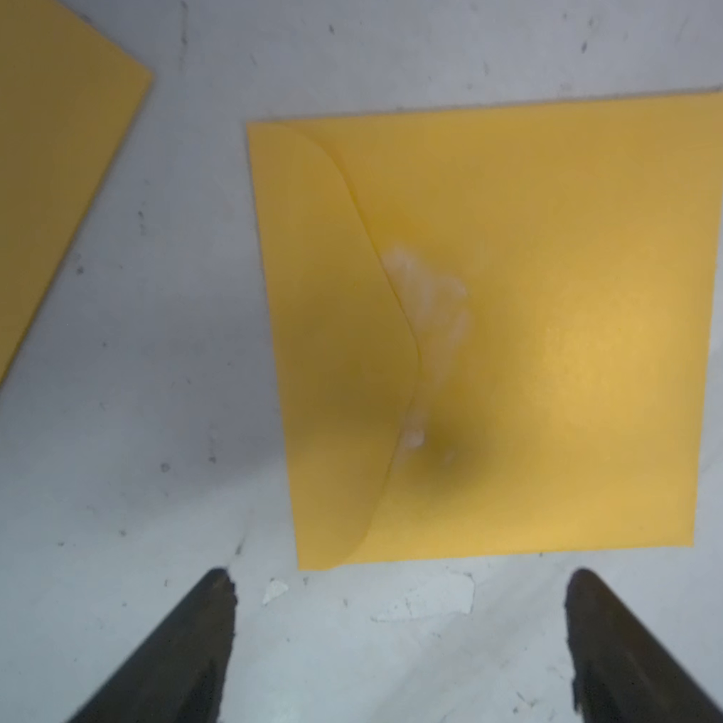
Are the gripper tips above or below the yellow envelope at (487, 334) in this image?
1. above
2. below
2
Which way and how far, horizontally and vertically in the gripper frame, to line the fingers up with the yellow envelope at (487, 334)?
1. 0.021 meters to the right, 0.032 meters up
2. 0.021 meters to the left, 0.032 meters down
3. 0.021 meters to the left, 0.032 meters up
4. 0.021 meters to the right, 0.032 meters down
1
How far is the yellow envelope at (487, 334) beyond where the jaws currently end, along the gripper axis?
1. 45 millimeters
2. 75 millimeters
1
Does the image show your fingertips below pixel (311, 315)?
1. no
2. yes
2
